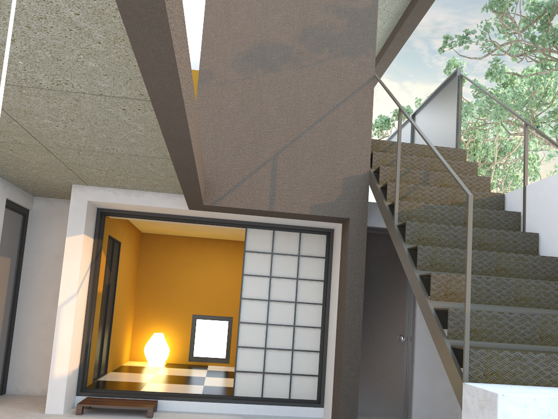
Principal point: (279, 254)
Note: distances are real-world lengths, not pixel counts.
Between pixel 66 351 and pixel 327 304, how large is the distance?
8.73ft

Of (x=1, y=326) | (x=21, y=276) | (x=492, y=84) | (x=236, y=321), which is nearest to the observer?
(x=1, y=326)

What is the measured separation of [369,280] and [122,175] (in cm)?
266

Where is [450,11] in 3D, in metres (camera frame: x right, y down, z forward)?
(6.26, -8.85, 17.53)

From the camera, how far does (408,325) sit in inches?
199

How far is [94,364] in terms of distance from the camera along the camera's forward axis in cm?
550

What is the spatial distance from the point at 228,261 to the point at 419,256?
488 cm

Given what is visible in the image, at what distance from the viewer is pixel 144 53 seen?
1.82 metres

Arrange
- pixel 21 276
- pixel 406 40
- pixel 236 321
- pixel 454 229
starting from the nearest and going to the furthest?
1. pixel 454 229
2. pixel 21 276
3. pixel 406 40
4. pixel 236 321

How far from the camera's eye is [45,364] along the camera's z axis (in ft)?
17.3

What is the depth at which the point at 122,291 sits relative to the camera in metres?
6.68

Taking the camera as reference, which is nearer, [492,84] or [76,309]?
[76,309]

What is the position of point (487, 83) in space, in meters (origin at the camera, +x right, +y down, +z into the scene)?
(7.34, -6.03, 16.89)

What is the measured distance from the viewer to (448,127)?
5.71 m

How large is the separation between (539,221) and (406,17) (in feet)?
12.7

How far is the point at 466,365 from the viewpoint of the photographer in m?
2.63

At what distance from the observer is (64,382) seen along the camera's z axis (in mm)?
4522

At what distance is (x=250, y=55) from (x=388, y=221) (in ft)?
7.13

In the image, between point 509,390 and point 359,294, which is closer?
point 509,390

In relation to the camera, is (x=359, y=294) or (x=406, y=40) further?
(x=406, y=40)

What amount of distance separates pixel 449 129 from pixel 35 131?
4.45m

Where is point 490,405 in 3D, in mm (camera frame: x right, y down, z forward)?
(1034, 735, 2350)

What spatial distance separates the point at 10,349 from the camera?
524 centimetres
